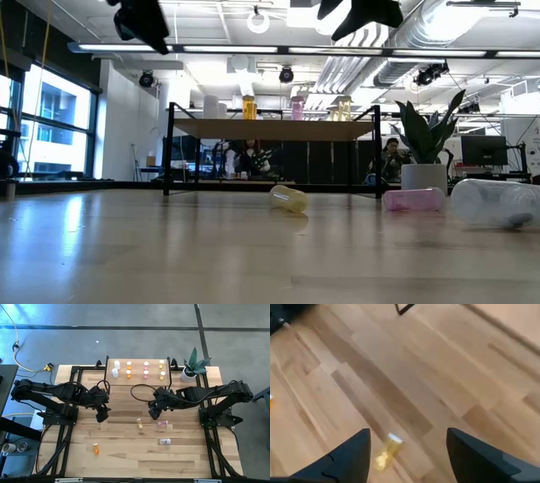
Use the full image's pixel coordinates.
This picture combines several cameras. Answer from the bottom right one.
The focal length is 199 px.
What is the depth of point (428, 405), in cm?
35.9
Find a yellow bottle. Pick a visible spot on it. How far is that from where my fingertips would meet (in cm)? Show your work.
Where the fingertips would meet: pixel (412, 435), depth ≈ 10.9 cm
Yellow bottle: pixel (386, 452), depth ≈ 34.5 cm
Forward = object depth − fingertip depth = 34.5 − 10.9 = 23.6 cm
Right of the fingertips ≈ -2.2 cm
Down from the fingertips ≈ 6.9 cm
Distance = √(forward² + right² + down²) = √(23.6² + (-2.2)² + 6.9²) = 24.7 cm
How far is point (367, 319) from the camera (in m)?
0.453
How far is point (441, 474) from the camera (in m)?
0.317
